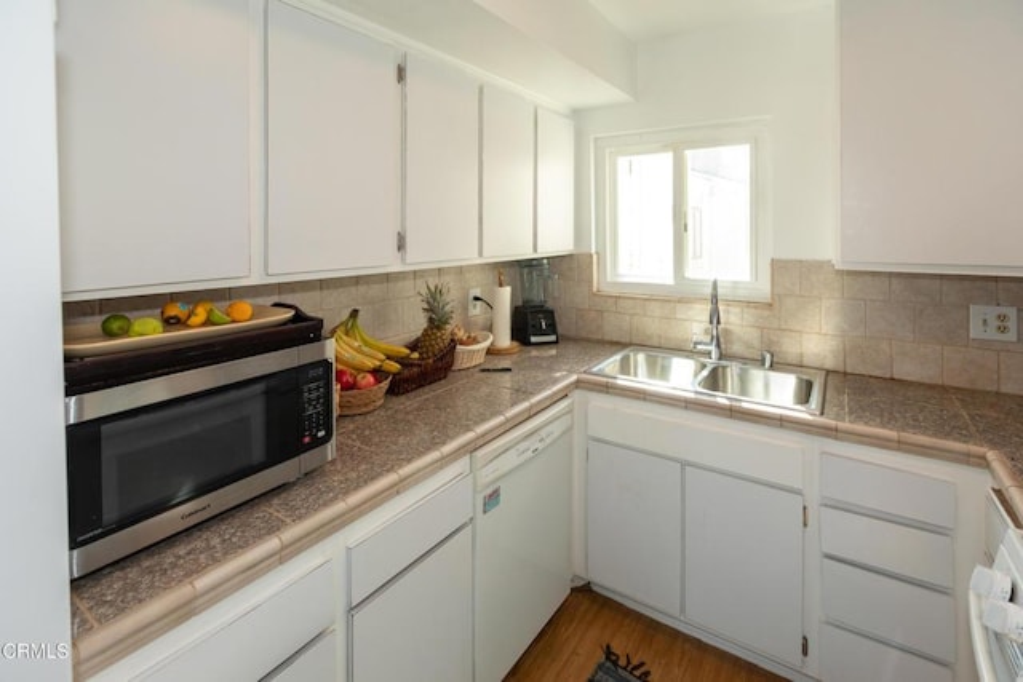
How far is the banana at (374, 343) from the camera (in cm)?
194.6
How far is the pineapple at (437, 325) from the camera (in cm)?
213.7
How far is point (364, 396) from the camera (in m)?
1.694
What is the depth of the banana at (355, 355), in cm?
180.6
